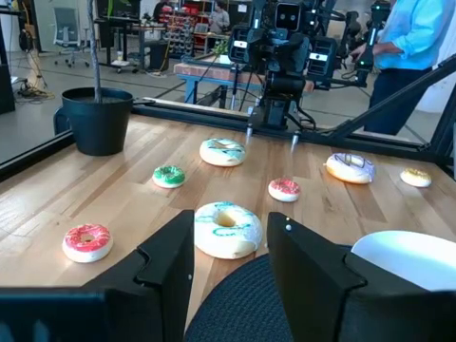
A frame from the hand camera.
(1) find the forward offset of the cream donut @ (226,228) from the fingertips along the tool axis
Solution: About 20.3 centimetres
